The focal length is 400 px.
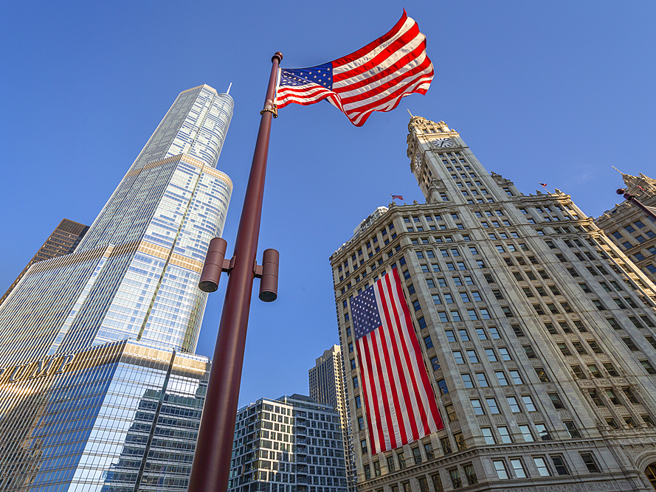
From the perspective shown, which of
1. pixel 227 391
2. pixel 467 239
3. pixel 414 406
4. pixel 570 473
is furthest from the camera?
pixel 467 239

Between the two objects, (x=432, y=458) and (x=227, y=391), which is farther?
(x=432, y=458)

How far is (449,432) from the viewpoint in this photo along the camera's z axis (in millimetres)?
47378

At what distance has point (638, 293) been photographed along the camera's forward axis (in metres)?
60.7

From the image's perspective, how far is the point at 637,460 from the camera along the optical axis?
42.8 meters

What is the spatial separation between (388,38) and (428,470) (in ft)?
150

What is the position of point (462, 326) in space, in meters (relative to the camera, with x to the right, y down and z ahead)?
(19.22, 11.51, 57.15)

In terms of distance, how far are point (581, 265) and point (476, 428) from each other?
36.4m

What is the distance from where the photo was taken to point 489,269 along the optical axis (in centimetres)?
6640

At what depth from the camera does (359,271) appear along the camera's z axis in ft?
256

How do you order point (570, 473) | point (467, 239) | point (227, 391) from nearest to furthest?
point (227, 391) < point (570, 473) < point (467, 239)

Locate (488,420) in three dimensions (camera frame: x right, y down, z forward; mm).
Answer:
(18839, 20392, 46714)

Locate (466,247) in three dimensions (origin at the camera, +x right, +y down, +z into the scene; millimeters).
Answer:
(24586, 252, 70750)

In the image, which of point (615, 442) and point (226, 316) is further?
point (615, 442)

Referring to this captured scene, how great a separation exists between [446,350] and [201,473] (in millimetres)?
51843

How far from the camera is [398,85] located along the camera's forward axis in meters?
25.1

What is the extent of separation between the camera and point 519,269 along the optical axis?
66.6 meters

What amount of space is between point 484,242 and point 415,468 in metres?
39.8

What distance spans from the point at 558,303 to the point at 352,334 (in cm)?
3306

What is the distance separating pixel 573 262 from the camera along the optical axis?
217 feet

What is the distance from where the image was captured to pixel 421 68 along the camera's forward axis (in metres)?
25.7

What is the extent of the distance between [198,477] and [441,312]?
5650cm

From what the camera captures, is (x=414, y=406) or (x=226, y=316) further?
(x=414, y=406)
